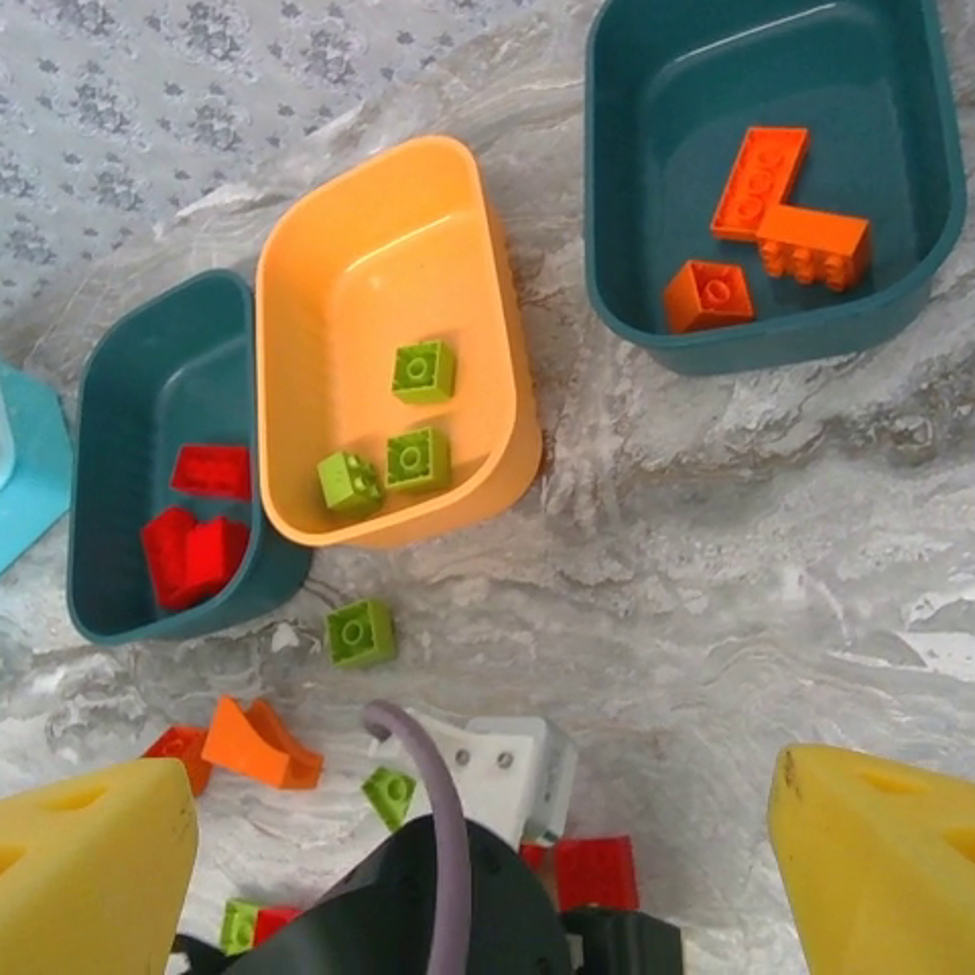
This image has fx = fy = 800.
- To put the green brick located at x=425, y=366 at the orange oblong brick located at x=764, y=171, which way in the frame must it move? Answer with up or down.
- up
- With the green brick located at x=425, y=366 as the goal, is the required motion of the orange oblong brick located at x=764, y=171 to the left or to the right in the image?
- left
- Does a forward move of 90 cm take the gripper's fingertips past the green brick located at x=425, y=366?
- yep
